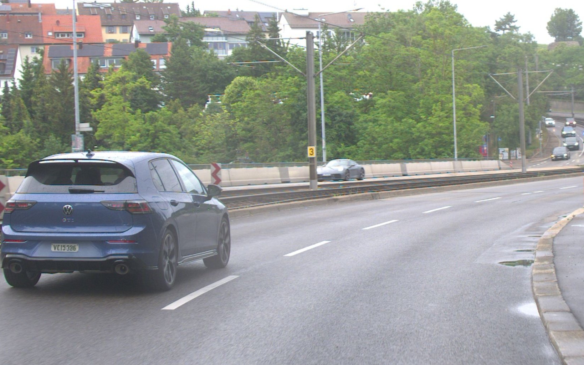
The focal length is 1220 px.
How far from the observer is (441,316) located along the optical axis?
11108 mm

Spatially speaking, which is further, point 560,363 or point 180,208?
point 180,208

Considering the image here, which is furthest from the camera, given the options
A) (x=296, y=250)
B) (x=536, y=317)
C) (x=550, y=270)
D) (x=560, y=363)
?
(x=296, y=250)

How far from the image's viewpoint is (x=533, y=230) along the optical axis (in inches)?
862

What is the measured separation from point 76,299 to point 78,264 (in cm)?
65

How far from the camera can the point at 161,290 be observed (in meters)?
12.2

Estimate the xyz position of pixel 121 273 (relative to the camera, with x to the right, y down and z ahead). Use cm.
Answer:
(-162, 85, 1156)

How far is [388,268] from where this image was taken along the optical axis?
50.1ft

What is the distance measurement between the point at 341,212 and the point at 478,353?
1916 centimetres

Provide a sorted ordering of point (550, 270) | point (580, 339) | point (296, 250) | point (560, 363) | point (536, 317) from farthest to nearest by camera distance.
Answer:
point (296, 250)
point (550, 270)
point (536, 317)
point (580, 339)
point (560, 363)

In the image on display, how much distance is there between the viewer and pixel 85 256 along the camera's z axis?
37.8ft

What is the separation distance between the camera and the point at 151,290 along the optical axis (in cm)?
1194

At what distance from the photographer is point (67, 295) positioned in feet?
39.8

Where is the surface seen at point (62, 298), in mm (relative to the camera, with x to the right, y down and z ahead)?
(-2208, 1111, 11783)

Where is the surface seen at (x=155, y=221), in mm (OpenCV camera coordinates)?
(-1336, 378, 11985)

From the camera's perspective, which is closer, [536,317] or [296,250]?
[536,317]

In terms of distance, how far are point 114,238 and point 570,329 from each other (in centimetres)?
430

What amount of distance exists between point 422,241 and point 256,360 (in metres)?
11.2

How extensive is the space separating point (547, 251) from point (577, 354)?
8884mm

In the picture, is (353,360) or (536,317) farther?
(536,317)

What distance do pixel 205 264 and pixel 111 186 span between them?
10.1 ft

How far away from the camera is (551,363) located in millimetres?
8754

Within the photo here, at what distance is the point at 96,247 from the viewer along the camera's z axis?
11.6 m
